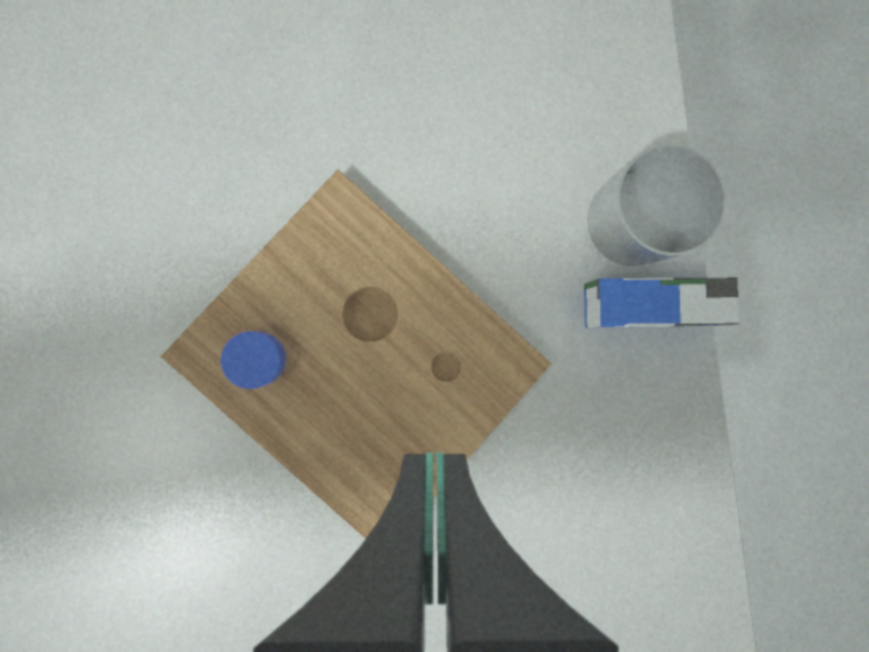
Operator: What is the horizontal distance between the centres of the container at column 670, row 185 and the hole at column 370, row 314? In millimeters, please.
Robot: 121
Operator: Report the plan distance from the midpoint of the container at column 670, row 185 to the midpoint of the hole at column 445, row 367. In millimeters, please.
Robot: 104
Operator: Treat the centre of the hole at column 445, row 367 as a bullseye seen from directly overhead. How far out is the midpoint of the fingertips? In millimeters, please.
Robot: 25
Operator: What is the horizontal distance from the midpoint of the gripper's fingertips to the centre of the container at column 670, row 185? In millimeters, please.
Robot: 125
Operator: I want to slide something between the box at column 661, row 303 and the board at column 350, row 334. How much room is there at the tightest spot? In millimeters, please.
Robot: 23
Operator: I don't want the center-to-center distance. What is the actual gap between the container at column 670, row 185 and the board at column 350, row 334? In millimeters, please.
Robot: 51
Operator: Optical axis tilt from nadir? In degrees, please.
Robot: 4
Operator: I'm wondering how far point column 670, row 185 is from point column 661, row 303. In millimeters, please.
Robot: 53
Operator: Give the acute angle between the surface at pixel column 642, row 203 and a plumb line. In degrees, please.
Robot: 90
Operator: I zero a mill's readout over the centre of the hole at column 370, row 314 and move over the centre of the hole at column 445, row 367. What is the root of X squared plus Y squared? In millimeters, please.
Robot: 37
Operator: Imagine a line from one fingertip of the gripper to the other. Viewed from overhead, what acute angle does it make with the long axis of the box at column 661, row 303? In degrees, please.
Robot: 1
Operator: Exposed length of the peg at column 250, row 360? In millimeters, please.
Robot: 10
